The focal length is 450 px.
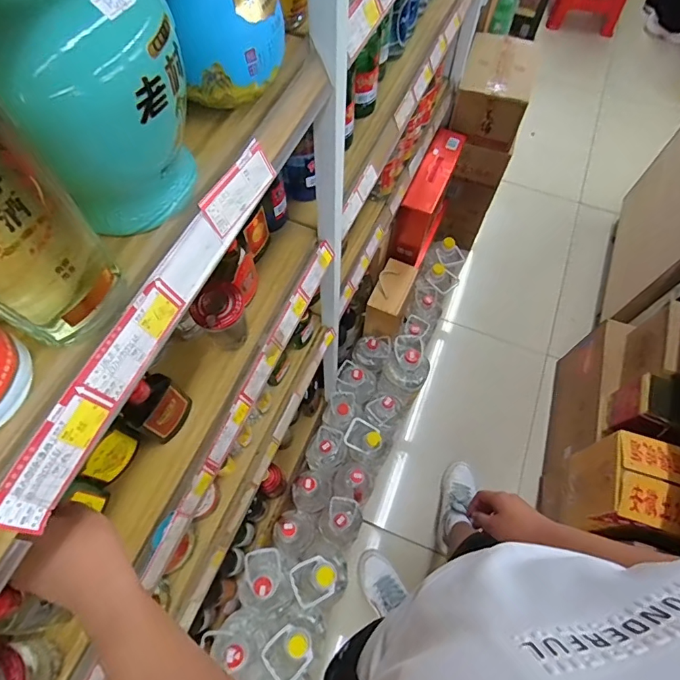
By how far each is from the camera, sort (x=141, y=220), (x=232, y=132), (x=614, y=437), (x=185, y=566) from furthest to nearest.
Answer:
(x=614, y=437), (x=185, y=566), (x=232, y=132), (x=141, y=220)

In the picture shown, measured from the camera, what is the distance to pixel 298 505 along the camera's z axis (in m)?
1.330

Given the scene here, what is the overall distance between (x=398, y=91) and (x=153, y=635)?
2.997 ft

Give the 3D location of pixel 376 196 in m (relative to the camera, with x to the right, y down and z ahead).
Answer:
(0.096, -0.373, 1.159)

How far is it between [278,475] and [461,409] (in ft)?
2.907

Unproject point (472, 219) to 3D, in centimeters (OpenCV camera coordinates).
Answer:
(51.2, -46.7, 173.0)

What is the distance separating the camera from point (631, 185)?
1.774 m

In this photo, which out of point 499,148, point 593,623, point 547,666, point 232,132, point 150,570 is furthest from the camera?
point 499,148

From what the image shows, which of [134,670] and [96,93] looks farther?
[134,670]

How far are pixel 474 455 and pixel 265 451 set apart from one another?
4.073ft

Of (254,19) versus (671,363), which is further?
(671,363)

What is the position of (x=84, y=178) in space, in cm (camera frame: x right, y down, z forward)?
(-17.0, -10.7, 29.8)

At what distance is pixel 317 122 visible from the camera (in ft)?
1.707

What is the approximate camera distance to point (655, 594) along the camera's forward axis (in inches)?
10.39

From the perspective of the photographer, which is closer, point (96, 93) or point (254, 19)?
point (96, 93)

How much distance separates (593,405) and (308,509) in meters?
0.898

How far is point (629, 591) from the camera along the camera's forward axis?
0.281 meters

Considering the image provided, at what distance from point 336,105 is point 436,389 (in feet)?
4.997

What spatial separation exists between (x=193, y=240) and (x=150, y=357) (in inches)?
3.84

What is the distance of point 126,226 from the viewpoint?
338mm

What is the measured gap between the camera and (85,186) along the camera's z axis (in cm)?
30.4

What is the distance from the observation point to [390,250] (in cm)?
144.8

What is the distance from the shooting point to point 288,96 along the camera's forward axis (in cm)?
42.3
